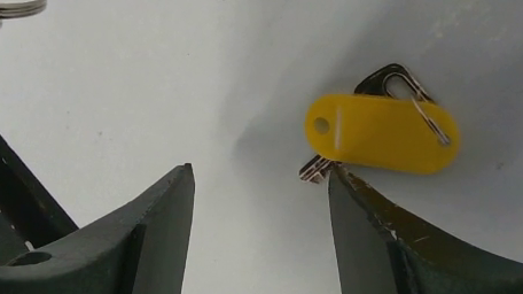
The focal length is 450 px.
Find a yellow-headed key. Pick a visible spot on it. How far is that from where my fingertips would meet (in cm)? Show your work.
Where the fingertips would meet: at (260, 176), depth ≈ 14.9 cm
Yellow-headed key: at (380, 133), depth ≈ 13.8 cm
Ahead = object depth - fingertip depth = 13.8 - 14.9 = -1.1 cm
Right of the fingertips ≈ 3.7 cm
Down from the fingertips ≈ -1.4 cm
Straight-line distance = √(ahead² + right² + down²) = √((-1.1)² + 3.7² + (-1.4)²) = 4.1 cm
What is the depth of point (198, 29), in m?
0.17
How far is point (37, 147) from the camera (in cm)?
23.9
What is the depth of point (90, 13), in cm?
19.8
